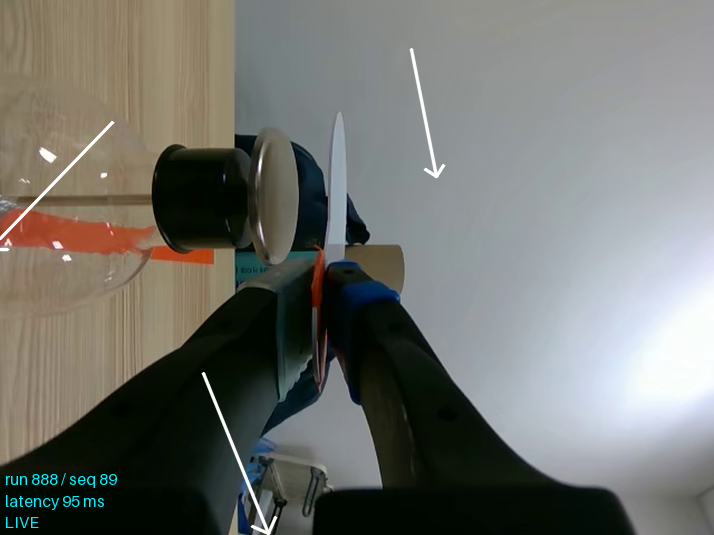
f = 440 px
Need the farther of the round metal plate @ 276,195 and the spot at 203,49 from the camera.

The spot at 203,49

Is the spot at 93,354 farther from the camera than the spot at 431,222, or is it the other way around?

The spot at 431,222

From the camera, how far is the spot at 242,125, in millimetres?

993 mm

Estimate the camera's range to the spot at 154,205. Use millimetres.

145 mm

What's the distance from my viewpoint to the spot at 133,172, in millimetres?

147 mm

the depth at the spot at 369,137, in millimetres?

1006 mm

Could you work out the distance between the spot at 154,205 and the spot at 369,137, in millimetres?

908 mm

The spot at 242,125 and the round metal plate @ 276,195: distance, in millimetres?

923 mm

